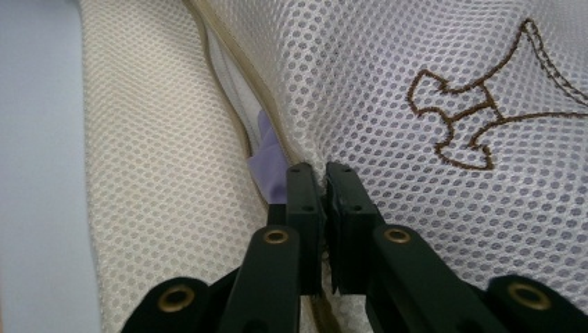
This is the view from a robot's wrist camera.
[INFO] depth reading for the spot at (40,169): 15 cm
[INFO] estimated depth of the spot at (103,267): 13 cm
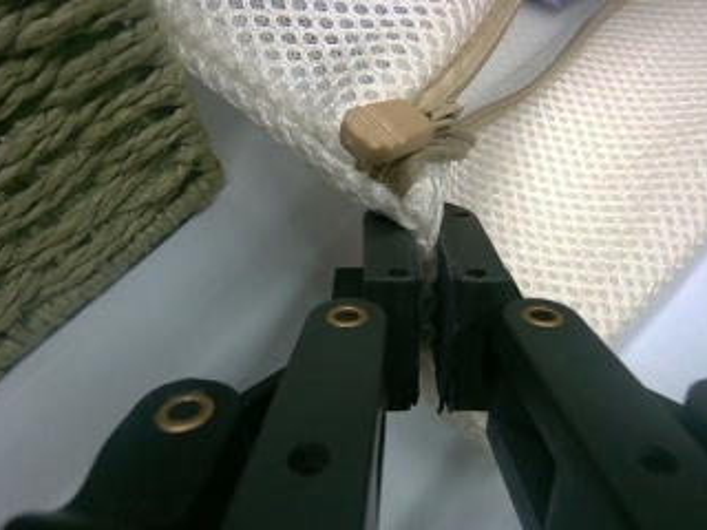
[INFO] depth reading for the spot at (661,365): 12 cm
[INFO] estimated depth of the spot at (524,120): 14 cm
